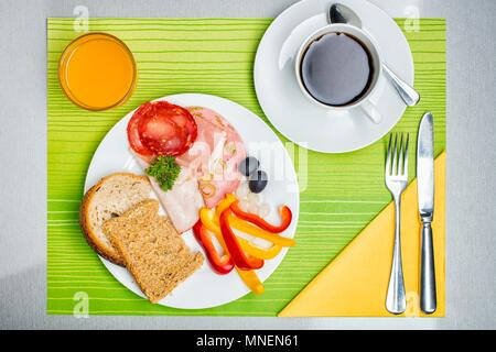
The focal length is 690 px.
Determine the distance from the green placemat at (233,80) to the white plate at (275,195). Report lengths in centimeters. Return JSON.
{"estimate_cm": 13.9}

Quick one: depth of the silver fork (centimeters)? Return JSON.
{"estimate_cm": 77.7}

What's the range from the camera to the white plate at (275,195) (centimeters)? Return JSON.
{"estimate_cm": 76.5}

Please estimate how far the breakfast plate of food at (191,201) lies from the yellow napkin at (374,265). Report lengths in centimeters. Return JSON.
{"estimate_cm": 21.9}

